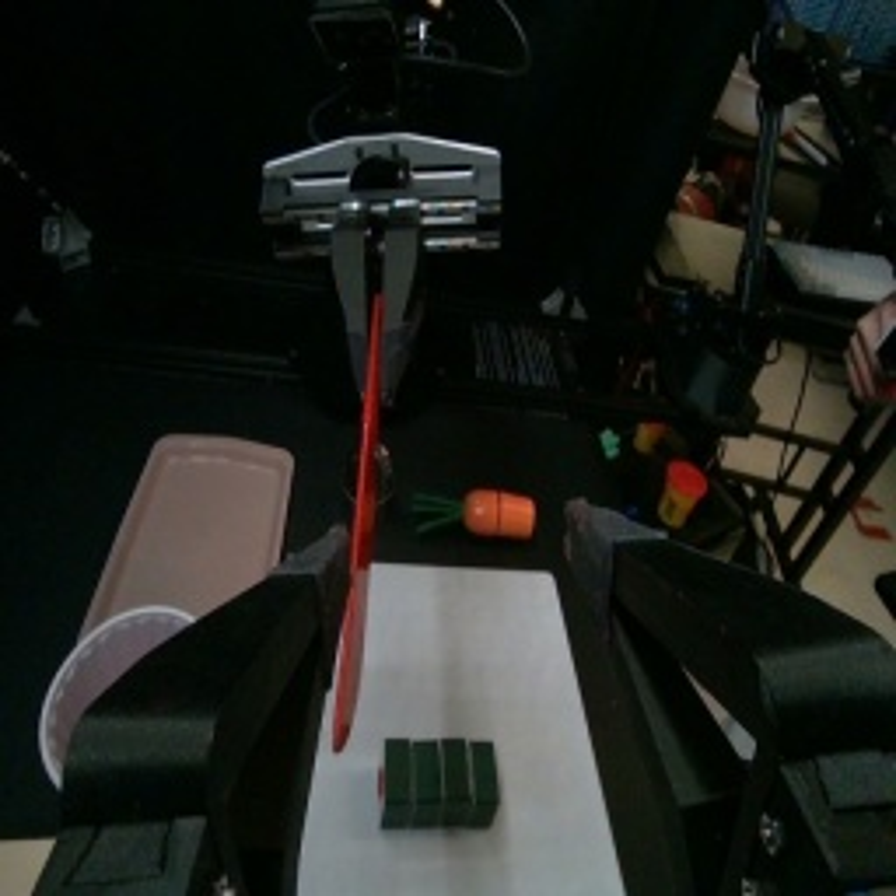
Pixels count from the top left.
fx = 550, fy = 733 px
The sushi roll near (439,778) lies at roughly 15.7 inches from the camera.
At full length, the sushi roll near (439,778) measures close to 3.3 inches.
The depth of the orange carrot-like stick near (488,512) is 22.5 inches.
Measured point to point, the white board near (488,649) and the pink plate near (197,547) are 11.0 inches apart.
